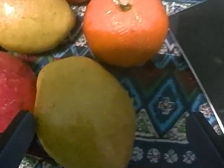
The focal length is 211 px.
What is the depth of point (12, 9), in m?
0.126
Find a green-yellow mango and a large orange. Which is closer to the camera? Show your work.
Green-yellow mango: at (85, 117), depth ≈ 10.6 cm
Large orange: at (126, 25), depth ≈ 13.4 cm
Compare the depths: 10.6 < 13.4
Closer to the camera: green-yellow mango
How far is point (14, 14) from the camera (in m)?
0.126
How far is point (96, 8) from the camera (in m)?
0.143
